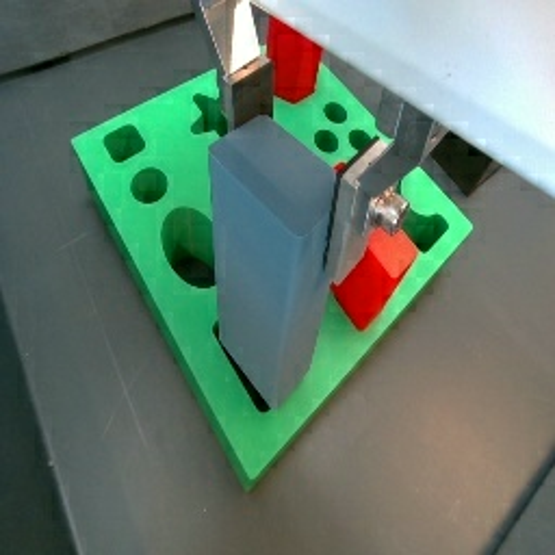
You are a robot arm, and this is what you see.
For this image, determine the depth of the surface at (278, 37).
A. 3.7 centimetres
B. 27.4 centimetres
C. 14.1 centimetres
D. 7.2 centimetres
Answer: B. 27.4 centimetres
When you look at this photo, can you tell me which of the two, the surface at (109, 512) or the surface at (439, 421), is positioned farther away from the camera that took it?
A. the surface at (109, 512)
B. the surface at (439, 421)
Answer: B. the surface at (439, 421)
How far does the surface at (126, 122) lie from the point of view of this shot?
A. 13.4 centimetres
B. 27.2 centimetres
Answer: B. 27.2 centimetres
